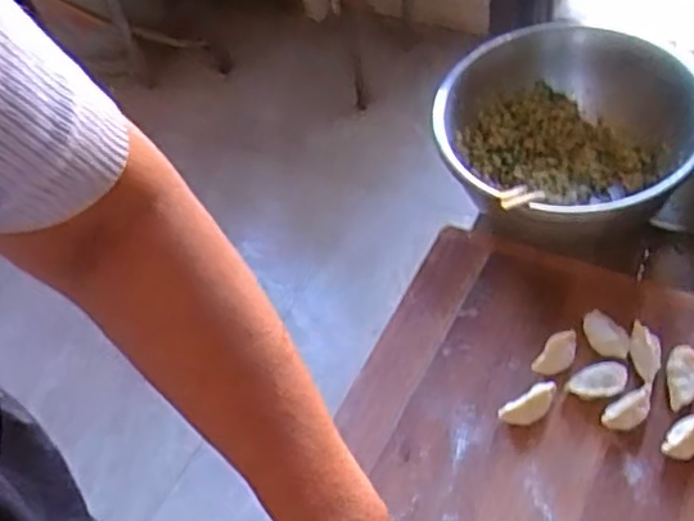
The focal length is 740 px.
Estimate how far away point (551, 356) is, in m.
0.643
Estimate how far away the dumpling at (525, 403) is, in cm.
62.2
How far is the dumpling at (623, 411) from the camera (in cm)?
61.6
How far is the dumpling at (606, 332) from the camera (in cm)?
67.2
